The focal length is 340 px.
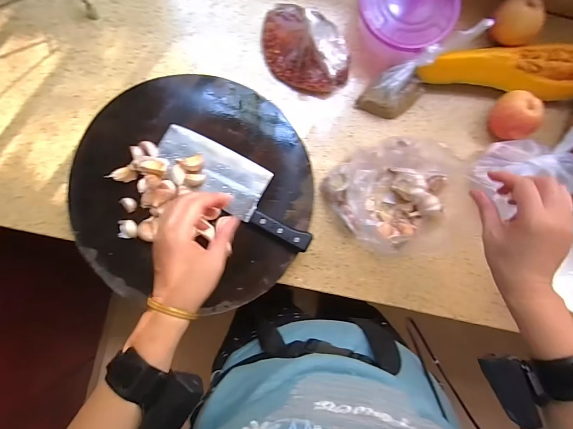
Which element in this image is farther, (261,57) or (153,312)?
(261,57)

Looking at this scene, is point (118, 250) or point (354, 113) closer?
point (118, 250)

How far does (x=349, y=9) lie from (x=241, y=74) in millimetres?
229

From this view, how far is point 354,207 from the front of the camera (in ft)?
1.41

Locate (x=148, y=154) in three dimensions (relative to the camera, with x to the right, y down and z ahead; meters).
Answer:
(-0.209, -0.092, 0.514)

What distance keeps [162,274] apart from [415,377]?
302 mm

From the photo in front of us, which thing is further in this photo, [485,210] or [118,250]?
[118,250]

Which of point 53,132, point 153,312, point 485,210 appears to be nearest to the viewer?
point 153,312

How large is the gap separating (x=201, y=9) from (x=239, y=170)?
1.011ft

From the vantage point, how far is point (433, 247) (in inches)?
23.25

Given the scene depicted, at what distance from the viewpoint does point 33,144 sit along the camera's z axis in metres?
0.56

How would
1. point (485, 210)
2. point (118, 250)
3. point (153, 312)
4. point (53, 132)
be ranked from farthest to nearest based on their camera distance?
point (53, 132)
point (118, 250)
point (485, 210)
point (153, 312)

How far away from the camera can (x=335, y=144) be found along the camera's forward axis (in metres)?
0.59

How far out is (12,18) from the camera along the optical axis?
576mm

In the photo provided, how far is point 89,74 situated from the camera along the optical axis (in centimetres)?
57.3

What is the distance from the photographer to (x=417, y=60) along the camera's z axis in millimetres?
545

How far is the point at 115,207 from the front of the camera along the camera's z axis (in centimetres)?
50.9

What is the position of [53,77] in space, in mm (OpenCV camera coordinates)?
(-391, -231, 570)

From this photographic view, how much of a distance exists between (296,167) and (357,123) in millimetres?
152

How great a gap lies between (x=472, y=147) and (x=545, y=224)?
321mm

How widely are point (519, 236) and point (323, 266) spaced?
29.5 cm

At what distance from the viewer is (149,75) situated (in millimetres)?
576

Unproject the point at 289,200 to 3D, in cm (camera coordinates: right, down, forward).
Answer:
(0.4, -2.2, 52.8)
